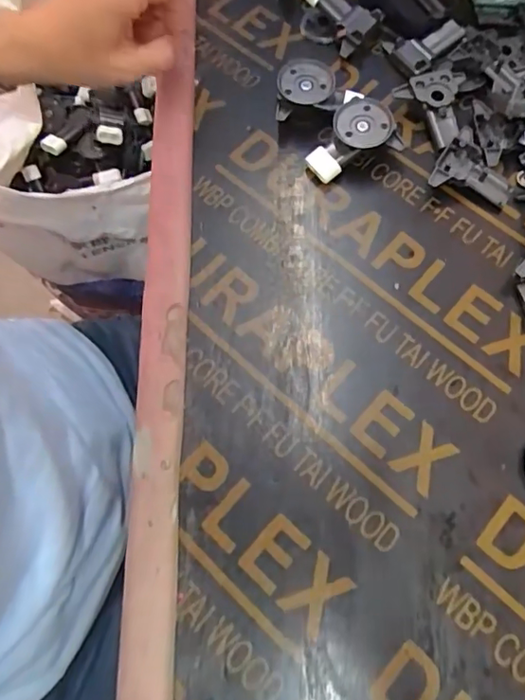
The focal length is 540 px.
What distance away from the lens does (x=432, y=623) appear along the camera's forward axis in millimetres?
308

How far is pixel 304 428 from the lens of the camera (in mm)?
344

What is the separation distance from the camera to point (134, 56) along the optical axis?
37.0 centimetres

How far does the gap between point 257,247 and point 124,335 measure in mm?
240

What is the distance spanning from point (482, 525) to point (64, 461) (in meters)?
0.255

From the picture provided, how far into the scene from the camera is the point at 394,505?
326mm

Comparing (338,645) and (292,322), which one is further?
(292,322)

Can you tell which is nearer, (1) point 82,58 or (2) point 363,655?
(2) point 363,655

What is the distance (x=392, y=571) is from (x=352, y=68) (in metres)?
0.371

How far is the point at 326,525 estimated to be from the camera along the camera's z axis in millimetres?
326

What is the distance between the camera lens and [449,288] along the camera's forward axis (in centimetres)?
36.0

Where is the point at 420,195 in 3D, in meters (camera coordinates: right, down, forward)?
(0.117, -0.115, 0.386)

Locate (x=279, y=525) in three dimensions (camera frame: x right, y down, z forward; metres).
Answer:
(0.011, 0.100, 0.328)

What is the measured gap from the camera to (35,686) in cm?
41.8

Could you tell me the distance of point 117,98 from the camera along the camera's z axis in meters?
0.620

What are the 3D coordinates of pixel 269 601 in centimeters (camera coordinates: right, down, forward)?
(0.5, 13.8, 31.9)

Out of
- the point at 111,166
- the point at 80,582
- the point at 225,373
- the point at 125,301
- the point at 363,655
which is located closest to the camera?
the point at 363,655

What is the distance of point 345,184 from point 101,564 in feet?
1.102

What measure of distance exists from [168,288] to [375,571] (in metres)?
0.219

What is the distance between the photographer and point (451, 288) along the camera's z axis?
14.17 inches

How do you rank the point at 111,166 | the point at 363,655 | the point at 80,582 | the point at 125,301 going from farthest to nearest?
the point at 125,301 > the point at 111,166 > the point at 80,582 > the point at 363,655

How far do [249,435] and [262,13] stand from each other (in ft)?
1.180
